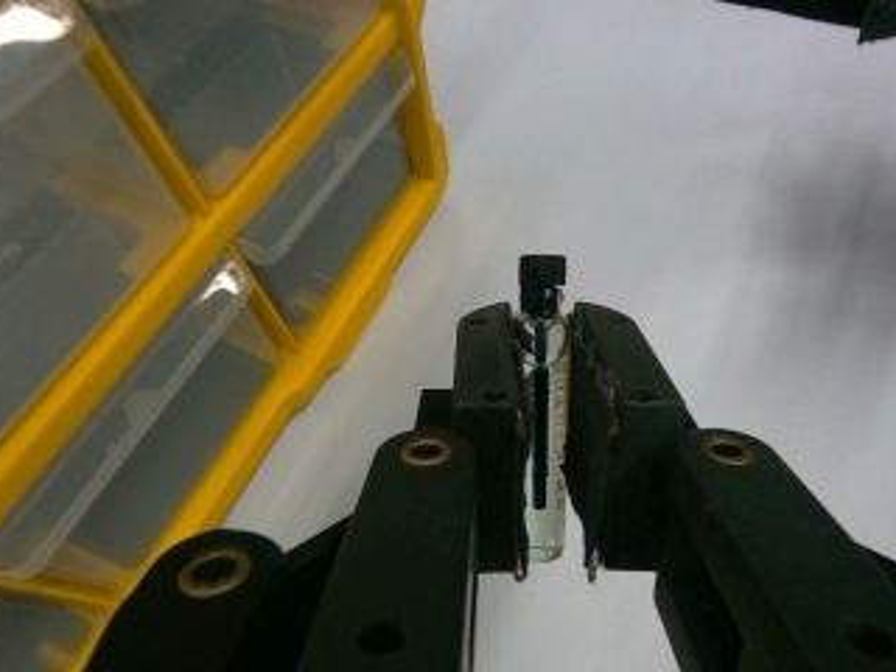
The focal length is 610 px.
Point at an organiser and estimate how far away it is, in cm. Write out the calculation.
Location: (15, 553)
Edges: (98, 410), (139, 444)
Size in pixels = √((139 - 98)² + (444 - 410)²) = 53 px
True size ≈ 1.6 cm
Distance = focal length × true size / size in pixels = 610 × 1.6 / 53 = 18.4 cm
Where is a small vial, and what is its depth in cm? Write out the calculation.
Location: (544, 334)
Edges: (539, 255), (553, 557)
Size in pixels = √((553 - 539)² + (557 - 255)²) = 302 px
True size ≈ 4.8 cm
Distance = focal length × true size / size in pixels = 610 × 4.8 / 302 = 9.7 cm
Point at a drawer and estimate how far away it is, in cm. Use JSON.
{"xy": [37, 217], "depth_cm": 15.1}
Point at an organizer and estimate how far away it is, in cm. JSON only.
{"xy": [169, 161], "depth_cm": 17.7}
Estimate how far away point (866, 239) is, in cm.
33.1
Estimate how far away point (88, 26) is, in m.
0.14
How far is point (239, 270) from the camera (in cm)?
21.5
